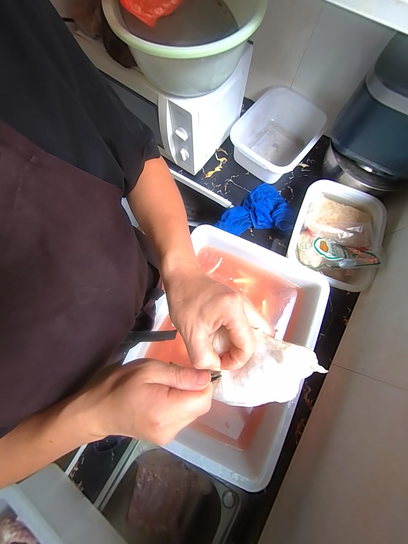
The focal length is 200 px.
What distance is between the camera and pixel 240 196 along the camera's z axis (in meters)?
0.722

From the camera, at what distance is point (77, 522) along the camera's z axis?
1.473 feet

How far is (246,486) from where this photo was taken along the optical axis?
0.400 m

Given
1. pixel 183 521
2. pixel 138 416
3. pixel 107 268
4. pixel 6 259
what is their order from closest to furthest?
pixel 6 259
pixel 138 416
pixel 107 268
pixel 183 521

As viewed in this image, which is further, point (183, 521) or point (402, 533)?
point (183, 521)

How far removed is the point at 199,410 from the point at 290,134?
888 mm

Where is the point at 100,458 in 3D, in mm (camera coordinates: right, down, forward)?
(-272, 492, 523)

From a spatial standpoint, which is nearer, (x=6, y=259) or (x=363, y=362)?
(x=6, y=259)

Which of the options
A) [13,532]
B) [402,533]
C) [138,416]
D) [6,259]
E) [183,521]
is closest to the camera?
[6,259]

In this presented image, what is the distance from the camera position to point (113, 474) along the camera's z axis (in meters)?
0.520

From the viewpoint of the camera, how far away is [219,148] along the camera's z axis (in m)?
0.736

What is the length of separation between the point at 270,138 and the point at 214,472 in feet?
3.223

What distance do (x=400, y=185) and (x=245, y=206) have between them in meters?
0.400

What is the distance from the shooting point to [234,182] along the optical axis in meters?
0.723

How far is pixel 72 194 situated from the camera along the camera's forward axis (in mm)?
180

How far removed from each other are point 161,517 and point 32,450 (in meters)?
0.683

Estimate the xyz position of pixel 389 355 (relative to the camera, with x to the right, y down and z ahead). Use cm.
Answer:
(37.8, 17.0, 40.5)

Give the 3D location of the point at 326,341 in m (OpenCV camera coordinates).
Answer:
(0.357, 0.202, 0.576)

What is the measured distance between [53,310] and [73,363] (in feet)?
0.234

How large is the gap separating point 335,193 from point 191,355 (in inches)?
25.24

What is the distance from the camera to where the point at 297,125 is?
2.284 ft

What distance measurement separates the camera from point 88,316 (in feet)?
0.774

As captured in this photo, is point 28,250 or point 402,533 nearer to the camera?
point 28,250
